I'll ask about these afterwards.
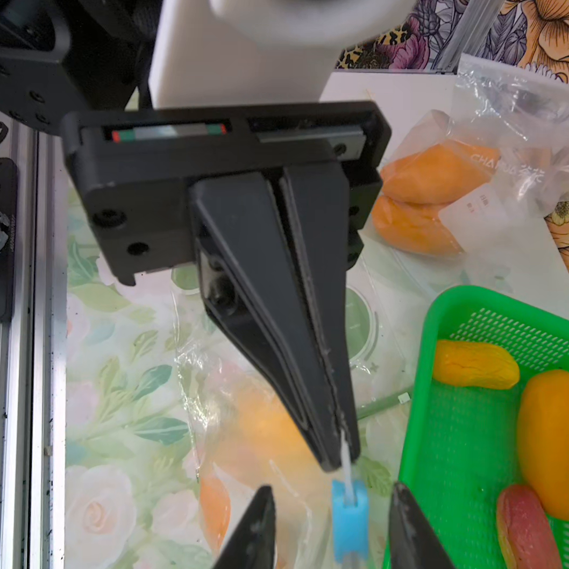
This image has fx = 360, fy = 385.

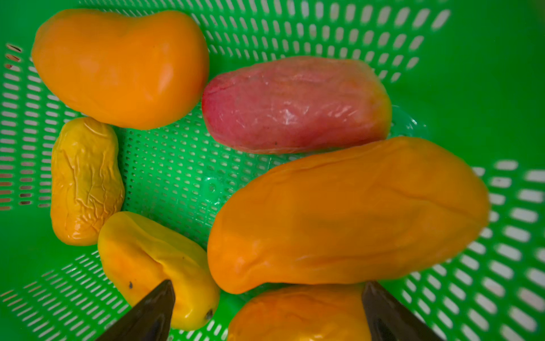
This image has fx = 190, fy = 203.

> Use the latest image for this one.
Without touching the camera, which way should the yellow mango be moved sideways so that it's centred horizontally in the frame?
right
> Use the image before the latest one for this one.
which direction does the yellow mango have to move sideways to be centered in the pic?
left
